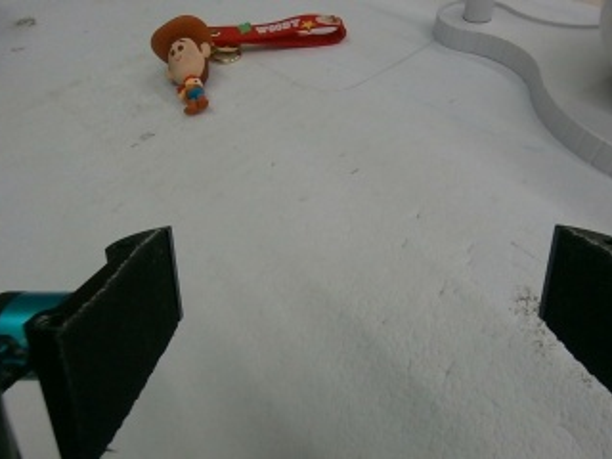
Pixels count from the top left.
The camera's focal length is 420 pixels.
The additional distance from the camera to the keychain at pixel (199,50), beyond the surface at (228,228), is 8 cm.
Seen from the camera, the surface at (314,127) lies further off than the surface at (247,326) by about 8 cm.
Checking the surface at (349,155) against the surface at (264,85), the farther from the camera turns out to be the surface at (264,85).
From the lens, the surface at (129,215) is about 20 cm away.
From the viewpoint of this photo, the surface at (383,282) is 17 cm away.
